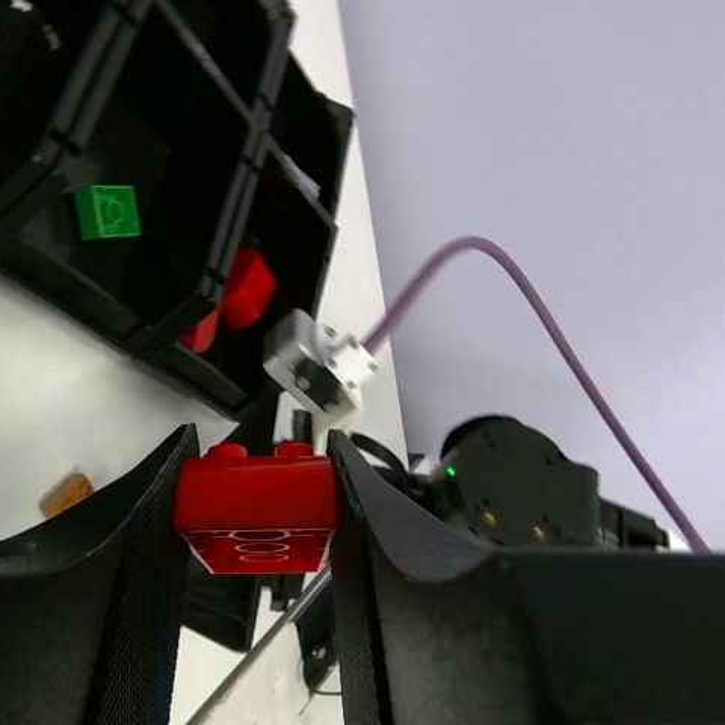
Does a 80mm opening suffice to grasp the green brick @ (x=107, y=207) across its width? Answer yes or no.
Yes.
